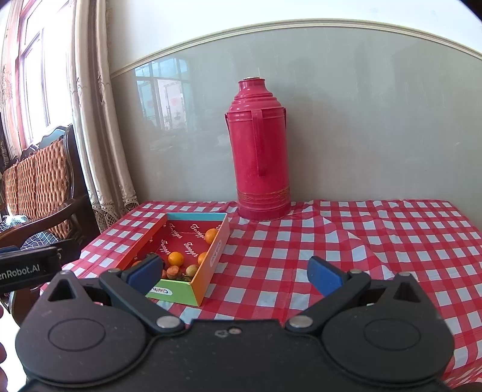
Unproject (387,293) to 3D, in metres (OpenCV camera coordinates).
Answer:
(0.056, 0.033, 0.064)

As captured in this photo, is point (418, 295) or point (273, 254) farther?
point (273, 254)

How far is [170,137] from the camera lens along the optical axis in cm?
73.7

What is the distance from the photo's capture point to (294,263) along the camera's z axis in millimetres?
420

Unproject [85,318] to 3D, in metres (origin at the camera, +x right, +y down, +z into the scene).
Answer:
(-0.045, 0.034, 0.049)

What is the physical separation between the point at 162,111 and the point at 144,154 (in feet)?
0.615

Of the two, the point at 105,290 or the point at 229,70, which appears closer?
the point at 105,290

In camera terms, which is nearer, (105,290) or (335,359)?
(335,359)

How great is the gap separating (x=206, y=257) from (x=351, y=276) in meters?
0.318

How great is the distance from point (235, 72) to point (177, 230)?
0.486 metres

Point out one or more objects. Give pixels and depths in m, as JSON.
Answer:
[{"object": "red-and-white checked table", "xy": [361, 241], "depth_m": 0.418}, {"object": "tall pink thermos", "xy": [262, 151], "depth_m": 0.502}]

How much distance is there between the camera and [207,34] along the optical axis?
0.551 meters

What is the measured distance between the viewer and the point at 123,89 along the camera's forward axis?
27.98 inches

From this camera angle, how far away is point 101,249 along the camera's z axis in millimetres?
523

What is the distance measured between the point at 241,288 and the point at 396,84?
0.677 m

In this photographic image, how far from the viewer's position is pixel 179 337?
0.164 feet

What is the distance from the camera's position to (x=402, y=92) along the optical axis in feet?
1.499

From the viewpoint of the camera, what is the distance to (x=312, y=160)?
63.1cm
